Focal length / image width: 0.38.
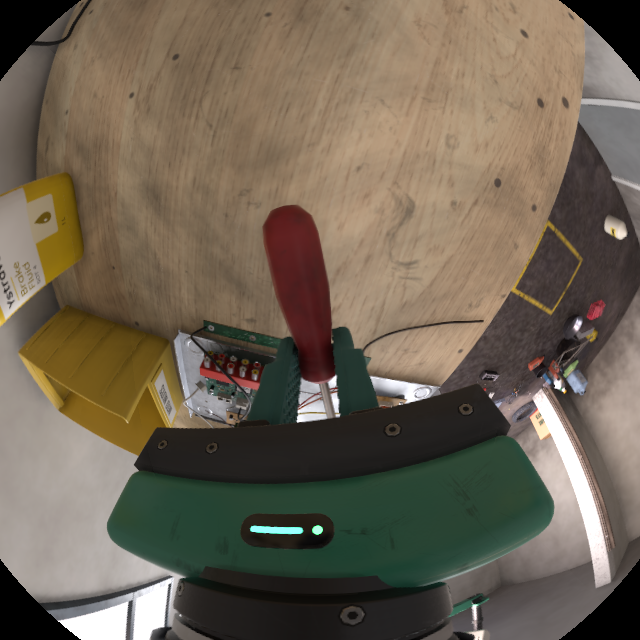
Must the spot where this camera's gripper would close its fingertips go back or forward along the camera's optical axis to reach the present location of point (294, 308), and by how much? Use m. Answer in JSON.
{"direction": "back", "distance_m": 0.032}

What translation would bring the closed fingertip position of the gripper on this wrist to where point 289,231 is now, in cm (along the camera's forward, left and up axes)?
(-4.4, 1.3, 5.8)

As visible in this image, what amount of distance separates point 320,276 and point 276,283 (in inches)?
0.89

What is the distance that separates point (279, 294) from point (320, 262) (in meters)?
0.026

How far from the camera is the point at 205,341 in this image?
0.264 m

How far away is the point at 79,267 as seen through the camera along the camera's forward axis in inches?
7.96

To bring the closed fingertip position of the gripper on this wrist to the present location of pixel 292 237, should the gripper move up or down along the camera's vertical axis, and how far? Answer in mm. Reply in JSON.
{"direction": "up", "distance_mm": 55}

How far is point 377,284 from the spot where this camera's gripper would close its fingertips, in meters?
0.104

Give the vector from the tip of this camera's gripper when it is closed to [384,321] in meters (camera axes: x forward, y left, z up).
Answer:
(0.097, -0.070, 0.015)

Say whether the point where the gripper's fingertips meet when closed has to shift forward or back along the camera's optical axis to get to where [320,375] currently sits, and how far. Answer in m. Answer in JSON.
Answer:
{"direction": "back", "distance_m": 0.020}

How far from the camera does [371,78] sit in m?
0.114

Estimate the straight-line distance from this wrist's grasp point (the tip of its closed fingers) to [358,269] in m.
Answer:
0.096

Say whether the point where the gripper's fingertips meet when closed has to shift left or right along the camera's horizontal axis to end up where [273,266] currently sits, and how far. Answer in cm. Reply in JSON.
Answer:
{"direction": "left", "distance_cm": 2.1}

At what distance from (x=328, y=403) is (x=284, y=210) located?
0.117 metres

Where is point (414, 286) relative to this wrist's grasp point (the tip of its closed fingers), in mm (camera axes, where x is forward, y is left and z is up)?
(72, -95, 49)

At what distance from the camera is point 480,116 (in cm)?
12.0

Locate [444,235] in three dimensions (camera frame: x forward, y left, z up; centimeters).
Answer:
(19.1, -11.4, 7.7)

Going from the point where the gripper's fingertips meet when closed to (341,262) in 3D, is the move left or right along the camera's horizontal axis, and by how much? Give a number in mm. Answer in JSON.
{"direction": "right", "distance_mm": 21}

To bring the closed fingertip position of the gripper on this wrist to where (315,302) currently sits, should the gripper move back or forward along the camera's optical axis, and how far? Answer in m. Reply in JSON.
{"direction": "back", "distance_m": 0.032}

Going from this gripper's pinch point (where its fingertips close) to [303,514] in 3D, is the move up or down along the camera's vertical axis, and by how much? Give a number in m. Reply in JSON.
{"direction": "down", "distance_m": 0.022}
